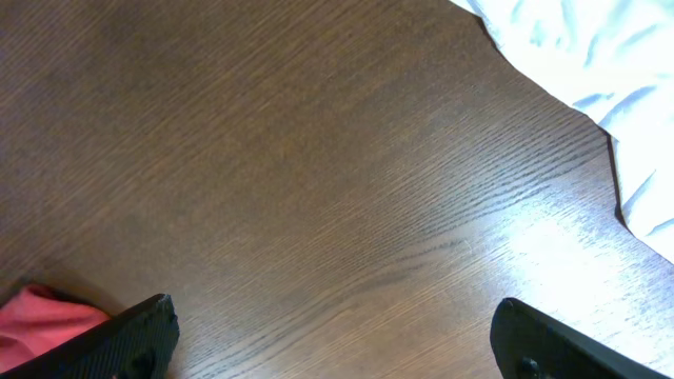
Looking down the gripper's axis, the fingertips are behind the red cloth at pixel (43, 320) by 137 mm.
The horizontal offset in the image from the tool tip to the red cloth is 242 mm to the left.
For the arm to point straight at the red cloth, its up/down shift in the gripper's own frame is 146 mm down.
